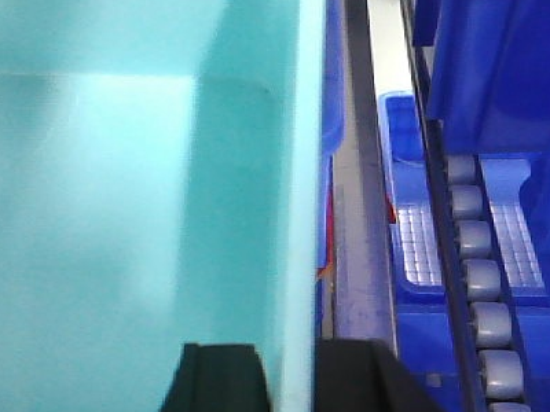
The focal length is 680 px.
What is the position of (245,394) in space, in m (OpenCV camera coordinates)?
(-0.004, 0.027, 0.097)

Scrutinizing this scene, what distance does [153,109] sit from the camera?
236 mm

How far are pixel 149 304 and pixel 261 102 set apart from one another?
90mm

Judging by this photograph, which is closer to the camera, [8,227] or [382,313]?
[8,227]

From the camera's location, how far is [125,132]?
23.1 centimetres

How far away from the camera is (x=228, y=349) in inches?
4.26

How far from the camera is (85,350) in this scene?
0.729 feet

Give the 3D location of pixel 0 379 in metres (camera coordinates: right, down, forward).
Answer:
(-0.089, 0.057, 0.223)

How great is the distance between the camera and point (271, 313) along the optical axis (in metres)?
0.239

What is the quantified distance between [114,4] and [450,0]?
1.009ft

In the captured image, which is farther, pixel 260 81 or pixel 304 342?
pixel 260 81

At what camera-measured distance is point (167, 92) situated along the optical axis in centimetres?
24.0

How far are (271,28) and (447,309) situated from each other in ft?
1.037

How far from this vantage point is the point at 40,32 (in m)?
0.235

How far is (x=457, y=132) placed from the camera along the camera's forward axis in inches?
21.13

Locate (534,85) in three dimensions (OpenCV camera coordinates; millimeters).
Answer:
(185, -86, 489)

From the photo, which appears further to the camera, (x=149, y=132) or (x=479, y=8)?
(x=479, y=8)

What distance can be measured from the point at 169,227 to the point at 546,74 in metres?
0.351

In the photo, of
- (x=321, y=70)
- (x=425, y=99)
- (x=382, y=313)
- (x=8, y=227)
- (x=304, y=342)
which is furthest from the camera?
(x=425, y=99)

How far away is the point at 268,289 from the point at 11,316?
0.086m

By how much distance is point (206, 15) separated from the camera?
0.233 m

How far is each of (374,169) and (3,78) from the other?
315 millimetres

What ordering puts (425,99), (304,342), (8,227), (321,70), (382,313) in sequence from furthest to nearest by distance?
(425,99) > (382,313) > (8,227) > (321,70) > (304,342)
